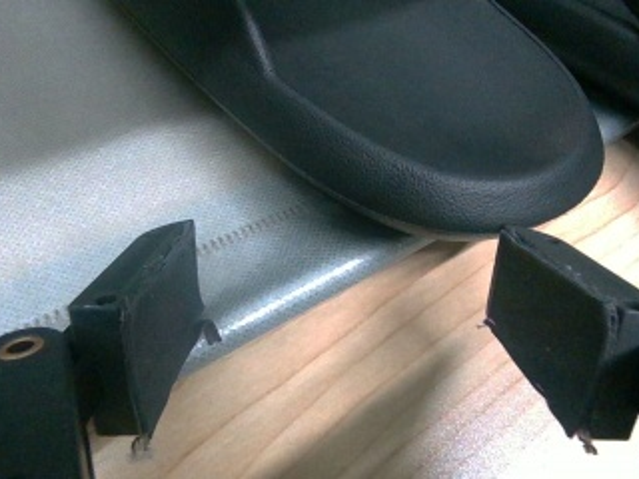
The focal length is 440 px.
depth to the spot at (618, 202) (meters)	0.15
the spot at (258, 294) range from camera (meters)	0.11
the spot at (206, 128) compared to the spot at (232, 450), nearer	spot at (232, 450)
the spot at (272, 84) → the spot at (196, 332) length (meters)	0.06
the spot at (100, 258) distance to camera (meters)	0.11
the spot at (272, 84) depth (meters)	0.11
